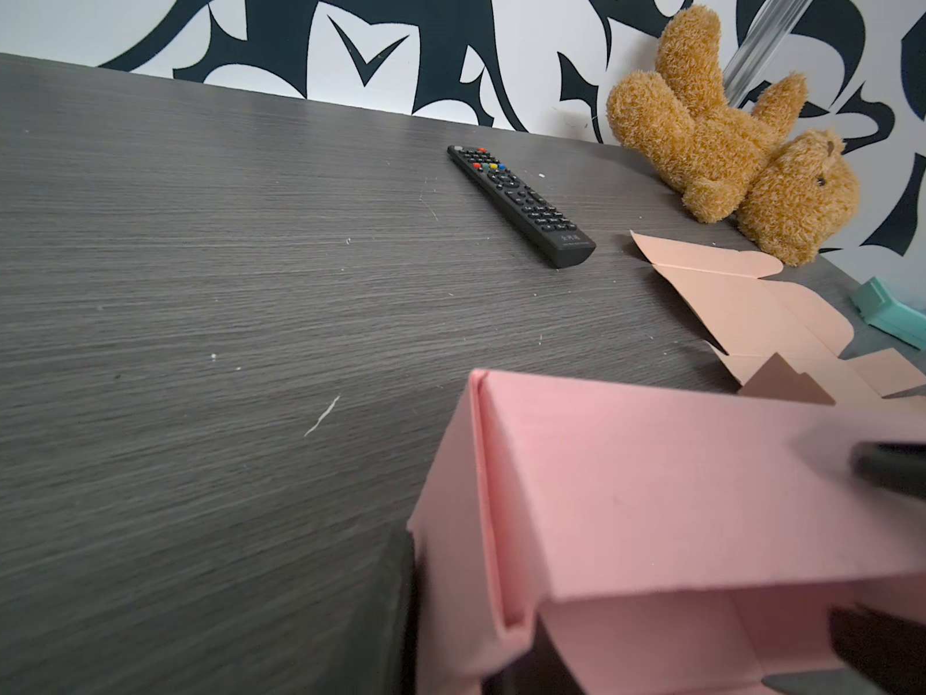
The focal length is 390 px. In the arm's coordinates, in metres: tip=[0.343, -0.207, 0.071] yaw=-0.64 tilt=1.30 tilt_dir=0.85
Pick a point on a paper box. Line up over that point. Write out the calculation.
Paper box: pixel (665, 519)
Going straight down, the gripper lands at: (438, 555)
Error right in the image ≈ 0.028 m
Error up in the image ≈ -0.006 m, ignoring height (the point only appears above the landing spot because of the viewpoint)
Image right, in the arm's axes = (cos(yaw), sin(yaw)) = (cos(-0.64), sin(-0.64)) = (0.802, -0.597)
Image up, in the arm's axes = (-sin(yaw), cos(yaw)) = (0.597, 0.802)
Move = error right × image right + error up × image up = 0.028 × (0.802, -0.597) + (-0.006) × (0.597, 0.802) = (0.019, -0.022) m
Goal = tip + move = (0.343, -0.207) + (0.019, -0.022) = (0.362, -0.229) m
Length of the move = √(0.019² + (-0.022)²) = 0.029 m
Lined up already (within 0.02 m)? 0.029 ≥ 0.02, so no
